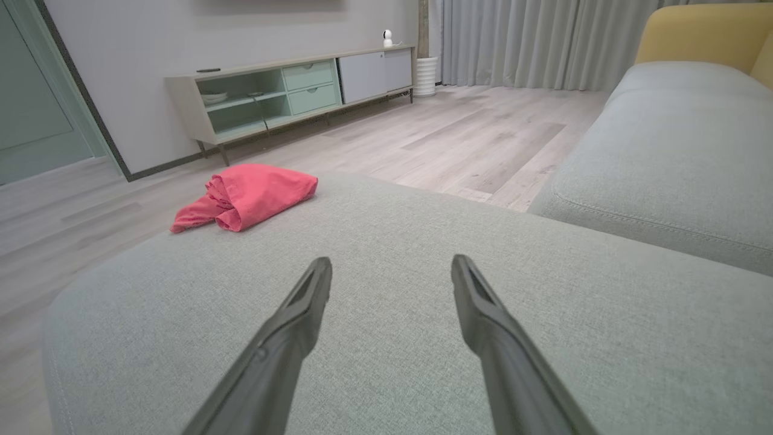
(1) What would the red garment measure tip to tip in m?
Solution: 0.198 m.
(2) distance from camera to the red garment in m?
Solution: 0.417 m.
